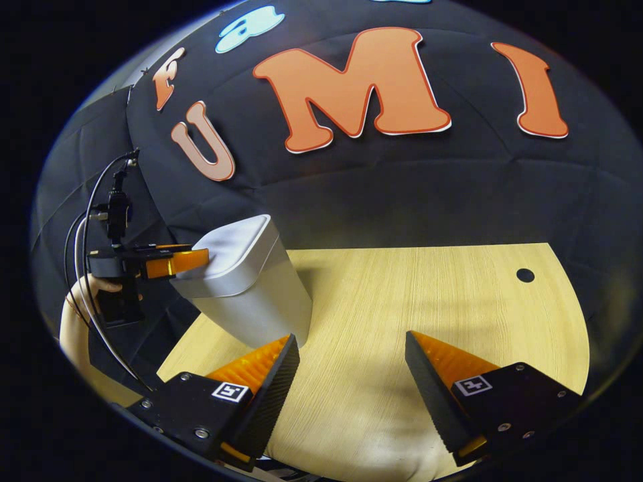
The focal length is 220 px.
Q: For this image, determine the depth of the garbage bin @ [248, 287].
A: approx. 32.5 cm
Q: The desktop @ [422, 302] is it farther from camera than point [430, 267]? Yes or no?
A: no
Q: Find the depth of point [285, 298].
A: approx. 42.6 cm
Q: Which is farther out, point [181, 318] or point [276, 359]?
A: point [181, 318]
Q: Answer this for the image: point [309, 214] closer to the camera than point [387, 92]? Yes or no?
A: no
Q: How far is point [267, 145] from me, looking through this camera?
A: approx. 46.8 cm
Q: The garbage bin @ [248, 287] to the desktop @ [422, 302], how far?
A: approx. 39.9 cm
